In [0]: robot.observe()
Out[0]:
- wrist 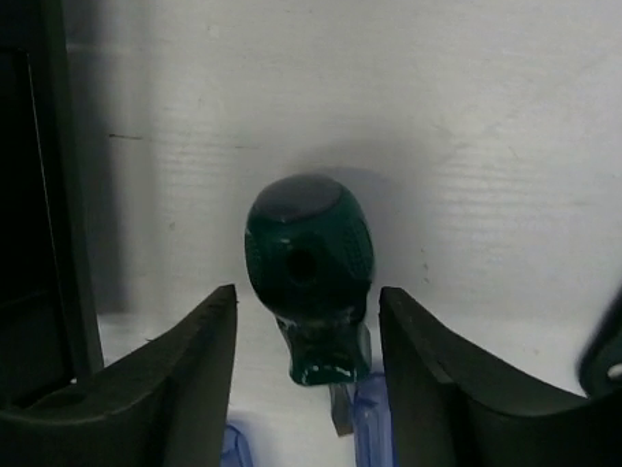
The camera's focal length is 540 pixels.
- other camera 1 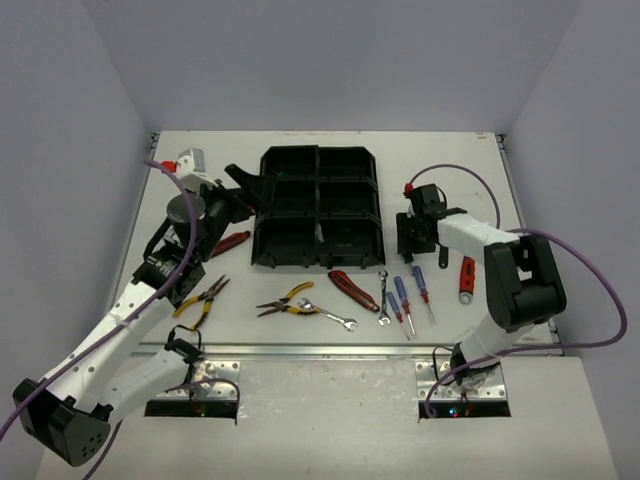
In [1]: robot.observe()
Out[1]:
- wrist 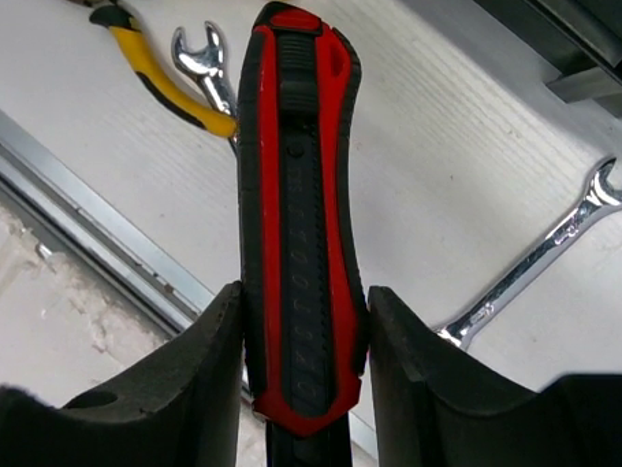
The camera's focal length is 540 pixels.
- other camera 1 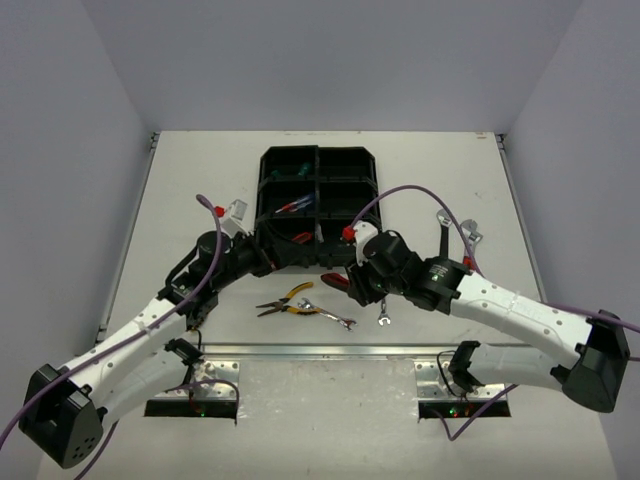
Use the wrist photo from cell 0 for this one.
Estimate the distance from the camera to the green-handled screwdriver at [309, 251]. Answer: Approximately 13.0 cm
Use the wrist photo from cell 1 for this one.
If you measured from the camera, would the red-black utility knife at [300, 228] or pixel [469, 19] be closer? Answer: The red-black utility knife at [300, 228]
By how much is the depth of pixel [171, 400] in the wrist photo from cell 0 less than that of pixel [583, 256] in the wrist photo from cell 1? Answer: 18.4 cm
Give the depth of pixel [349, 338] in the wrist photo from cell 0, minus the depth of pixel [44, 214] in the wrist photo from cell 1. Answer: -15.9 cm
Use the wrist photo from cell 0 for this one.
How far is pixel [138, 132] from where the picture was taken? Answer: Approximately 15.3 cm
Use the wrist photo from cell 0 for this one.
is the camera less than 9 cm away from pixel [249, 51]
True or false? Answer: False
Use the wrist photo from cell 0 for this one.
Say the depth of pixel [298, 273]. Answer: Approximately 13.4 cm
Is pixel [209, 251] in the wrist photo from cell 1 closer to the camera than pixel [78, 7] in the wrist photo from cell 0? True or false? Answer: False
